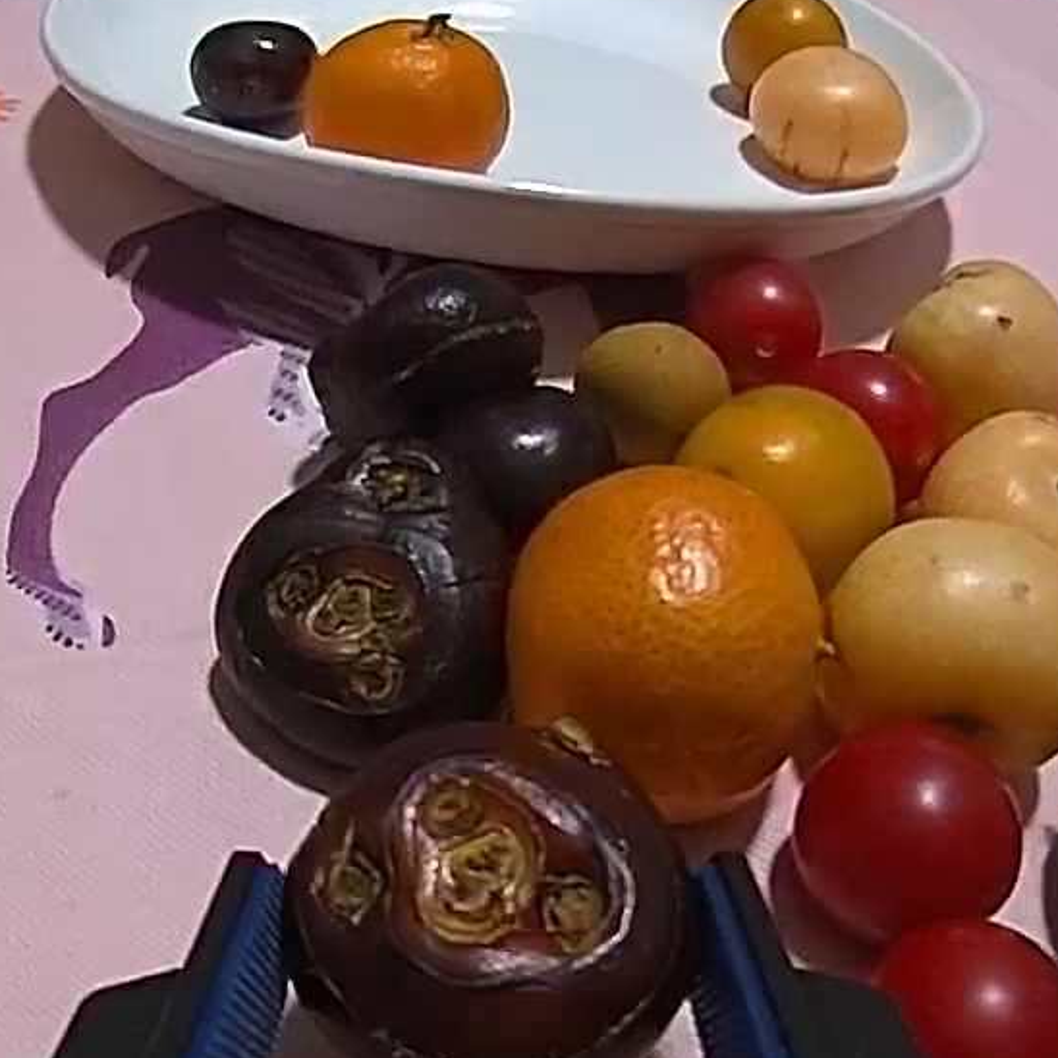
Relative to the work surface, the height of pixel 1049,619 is 0.034 metres.
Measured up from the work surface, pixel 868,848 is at 0.018 metres.
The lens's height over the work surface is 0.138 metres.
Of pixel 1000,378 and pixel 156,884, pixel 156,884 is lower.
